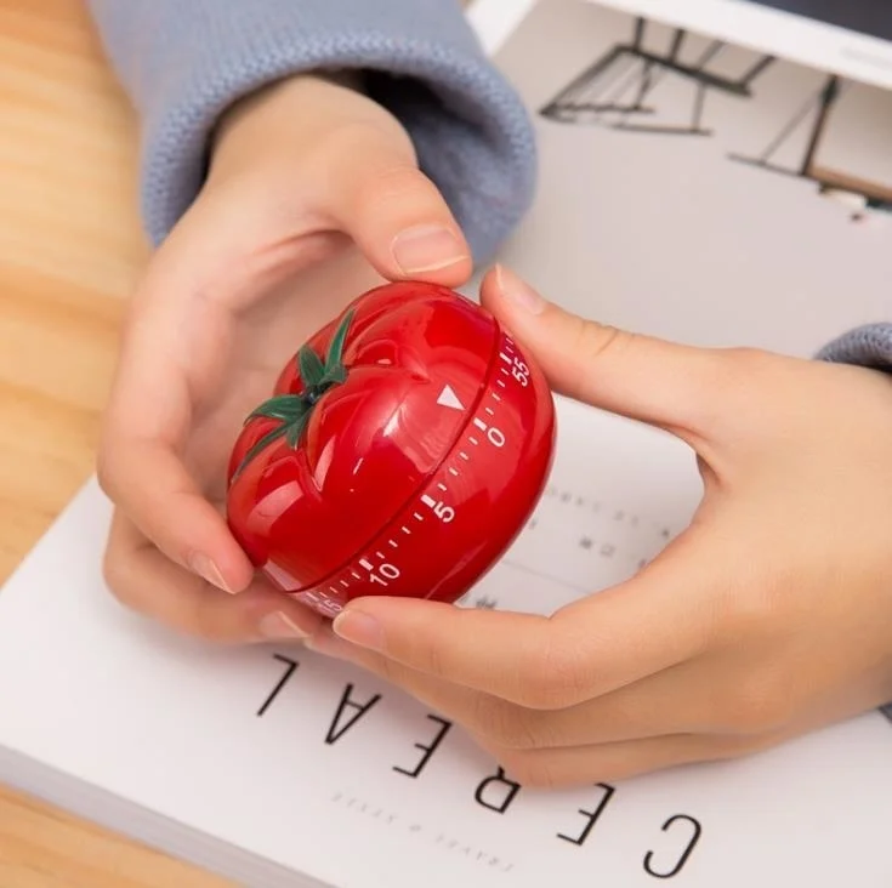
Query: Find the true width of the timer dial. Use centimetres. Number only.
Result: 6.0
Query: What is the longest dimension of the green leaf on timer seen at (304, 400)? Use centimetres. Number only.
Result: 3.7
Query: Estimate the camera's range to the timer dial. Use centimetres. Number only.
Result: 31.2
